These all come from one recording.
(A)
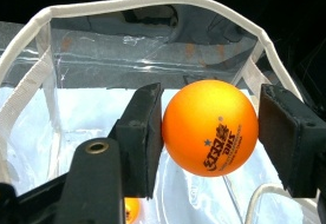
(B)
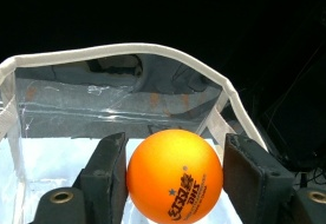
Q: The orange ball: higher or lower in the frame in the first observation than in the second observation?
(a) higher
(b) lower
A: a
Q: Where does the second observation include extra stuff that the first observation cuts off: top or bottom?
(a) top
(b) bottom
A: a
